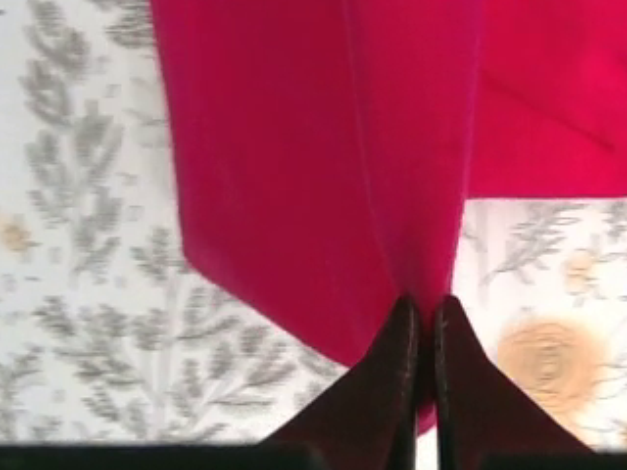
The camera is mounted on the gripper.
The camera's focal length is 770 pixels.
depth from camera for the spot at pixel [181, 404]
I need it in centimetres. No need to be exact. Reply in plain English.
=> The camera is 33 cm from the spot at pixel [181, 404].
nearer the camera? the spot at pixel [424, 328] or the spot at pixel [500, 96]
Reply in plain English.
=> Going with the spot at pixel [424, 328].
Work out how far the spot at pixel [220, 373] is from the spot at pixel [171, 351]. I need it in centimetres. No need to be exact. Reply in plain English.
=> Straight line: 2 cm.
